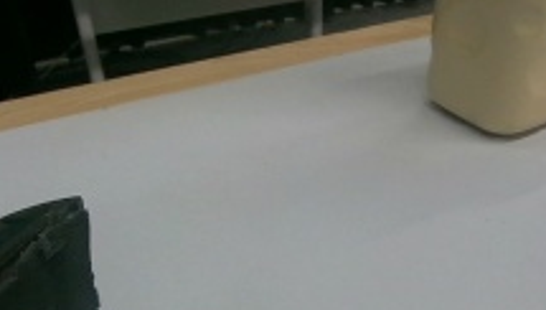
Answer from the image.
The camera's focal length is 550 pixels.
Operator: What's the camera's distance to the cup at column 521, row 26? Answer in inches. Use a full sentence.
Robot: The z-distance from the camera to the cup at column 521, row 26 is 12.0 inches.
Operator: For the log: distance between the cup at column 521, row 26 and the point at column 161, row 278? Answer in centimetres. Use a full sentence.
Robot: Measured in 3D, the distance from the cup at column 521, row 26 to the point at column 161, row 278 is 23.6 centimetres.
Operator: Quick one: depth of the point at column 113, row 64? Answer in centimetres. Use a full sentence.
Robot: The distance from the camera to the point at column 113, row 64 is 209.7 centimetres.
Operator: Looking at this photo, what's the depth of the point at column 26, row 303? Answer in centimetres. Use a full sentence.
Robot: The point at column 26, row 303 is at a depth of 7.2 centimetres.
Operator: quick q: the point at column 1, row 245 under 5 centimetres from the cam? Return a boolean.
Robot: false
